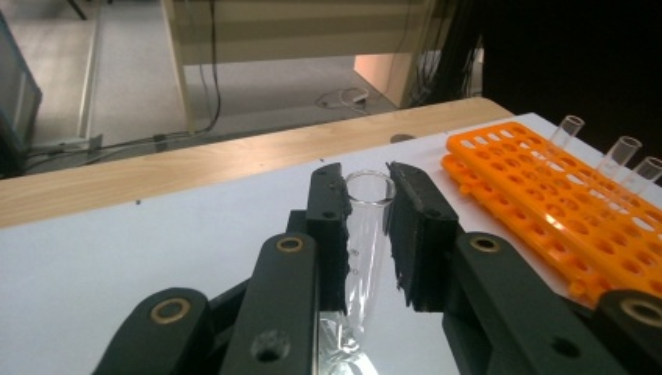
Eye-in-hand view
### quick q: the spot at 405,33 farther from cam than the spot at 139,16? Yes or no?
no

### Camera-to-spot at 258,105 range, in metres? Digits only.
1.83

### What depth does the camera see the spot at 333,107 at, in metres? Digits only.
1.89

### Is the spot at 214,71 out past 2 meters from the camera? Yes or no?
no

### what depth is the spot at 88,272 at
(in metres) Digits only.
0.27

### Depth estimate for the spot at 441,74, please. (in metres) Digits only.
1.45

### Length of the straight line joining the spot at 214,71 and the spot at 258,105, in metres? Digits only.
0.47

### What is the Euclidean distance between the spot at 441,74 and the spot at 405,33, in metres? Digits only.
0.32

